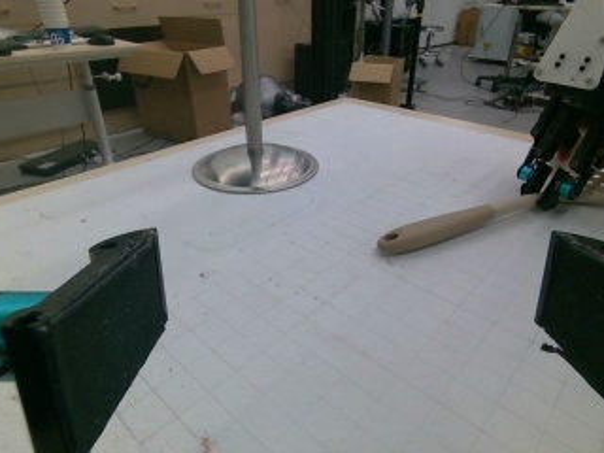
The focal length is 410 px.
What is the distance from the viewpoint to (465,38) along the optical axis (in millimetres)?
4083

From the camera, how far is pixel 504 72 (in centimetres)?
352.9

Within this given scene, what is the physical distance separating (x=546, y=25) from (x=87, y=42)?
3.605m

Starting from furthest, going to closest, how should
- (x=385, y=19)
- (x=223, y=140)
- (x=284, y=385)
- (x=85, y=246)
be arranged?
(x=385, y=19) → (x=223, y=140) → (x=85, y=246) → (x=284, y=385)

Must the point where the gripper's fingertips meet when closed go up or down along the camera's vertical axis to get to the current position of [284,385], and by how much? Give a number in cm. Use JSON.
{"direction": "down", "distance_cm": 8.1}

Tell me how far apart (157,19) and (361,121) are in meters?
2.311

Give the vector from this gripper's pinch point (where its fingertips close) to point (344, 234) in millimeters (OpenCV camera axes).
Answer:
(26, 0, 253)

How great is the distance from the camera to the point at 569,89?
1.095 ft

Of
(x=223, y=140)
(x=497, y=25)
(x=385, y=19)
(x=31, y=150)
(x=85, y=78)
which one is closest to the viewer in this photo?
(x=223, y=140)

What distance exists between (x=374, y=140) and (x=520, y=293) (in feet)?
1.123

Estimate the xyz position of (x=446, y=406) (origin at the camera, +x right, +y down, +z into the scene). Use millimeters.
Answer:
(77, 96, 215)

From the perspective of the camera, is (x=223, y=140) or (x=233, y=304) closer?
(x=233, y=304)

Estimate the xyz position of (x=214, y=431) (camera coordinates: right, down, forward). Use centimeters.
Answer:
(-4.4, 10.3, 20.5)

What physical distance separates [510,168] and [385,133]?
0.627 ft

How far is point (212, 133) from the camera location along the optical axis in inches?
94.86

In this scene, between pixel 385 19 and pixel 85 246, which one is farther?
pixel 385 19

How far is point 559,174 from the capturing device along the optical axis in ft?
1.243

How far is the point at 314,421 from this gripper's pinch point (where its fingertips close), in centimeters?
13.3

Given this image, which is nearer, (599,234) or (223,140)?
(599,234)

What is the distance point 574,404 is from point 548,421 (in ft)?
0.072

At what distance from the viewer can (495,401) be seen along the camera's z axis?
21.8cm

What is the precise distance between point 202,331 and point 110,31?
2.566 meters

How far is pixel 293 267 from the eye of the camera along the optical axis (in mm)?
324

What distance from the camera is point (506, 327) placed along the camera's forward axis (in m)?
0.266

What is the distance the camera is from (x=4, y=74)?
6.113ft

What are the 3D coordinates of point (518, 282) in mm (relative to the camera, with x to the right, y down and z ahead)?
(165, 42, 308)

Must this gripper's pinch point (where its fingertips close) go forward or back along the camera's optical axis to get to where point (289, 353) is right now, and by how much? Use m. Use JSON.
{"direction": "forward", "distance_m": 0.135}
